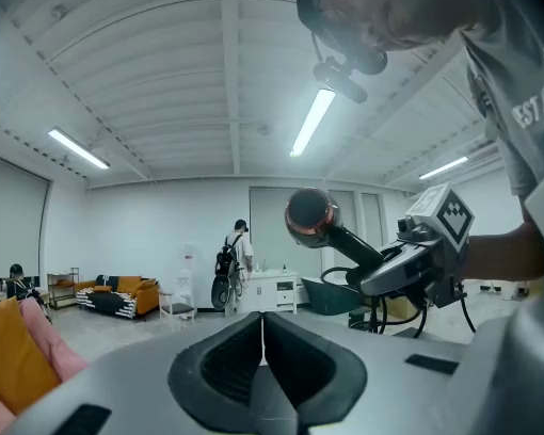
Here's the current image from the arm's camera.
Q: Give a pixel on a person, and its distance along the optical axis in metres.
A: [236, 258], 2.18 meters
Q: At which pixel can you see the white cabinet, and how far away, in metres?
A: [271, 290], 2.55 meters
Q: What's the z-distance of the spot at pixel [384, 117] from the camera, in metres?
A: 1.81 meters
